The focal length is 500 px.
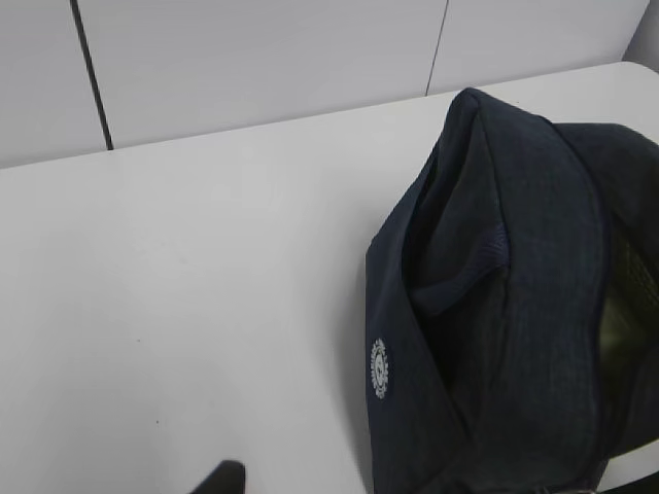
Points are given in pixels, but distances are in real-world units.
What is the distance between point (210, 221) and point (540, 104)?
0.49m

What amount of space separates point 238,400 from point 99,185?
0.28 metres

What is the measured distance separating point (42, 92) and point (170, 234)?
0.610ft

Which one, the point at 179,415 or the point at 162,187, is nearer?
the point at 179,415

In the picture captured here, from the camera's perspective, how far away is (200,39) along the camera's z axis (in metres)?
0.52

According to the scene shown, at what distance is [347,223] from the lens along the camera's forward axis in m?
0.51

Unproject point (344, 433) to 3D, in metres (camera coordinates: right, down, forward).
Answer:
(0.010, 0.144, 0.360)

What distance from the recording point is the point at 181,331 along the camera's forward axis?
0.41 m

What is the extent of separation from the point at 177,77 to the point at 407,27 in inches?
11.03

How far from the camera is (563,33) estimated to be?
74.3cm

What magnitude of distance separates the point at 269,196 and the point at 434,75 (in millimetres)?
314

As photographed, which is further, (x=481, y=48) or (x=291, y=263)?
(x=481, y=48)

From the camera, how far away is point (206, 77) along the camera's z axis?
0.55 meters

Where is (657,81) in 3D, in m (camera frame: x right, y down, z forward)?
(0.500, -0.227, 0.779)

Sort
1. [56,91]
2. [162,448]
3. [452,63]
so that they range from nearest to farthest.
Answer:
[162,448] < [56,91] < [452,63]

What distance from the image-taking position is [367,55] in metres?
0.62

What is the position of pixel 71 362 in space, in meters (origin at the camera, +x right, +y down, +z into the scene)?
(-0.192, 0.099, 0.381)

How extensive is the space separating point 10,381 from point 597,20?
0.85 metres

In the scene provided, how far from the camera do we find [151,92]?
0.54 m

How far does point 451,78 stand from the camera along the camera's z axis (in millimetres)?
704

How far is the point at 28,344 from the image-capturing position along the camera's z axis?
0.39m

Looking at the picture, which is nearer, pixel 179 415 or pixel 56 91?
pixel 179 415

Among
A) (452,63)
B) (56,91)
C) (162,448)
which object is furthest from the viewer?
(452,63)
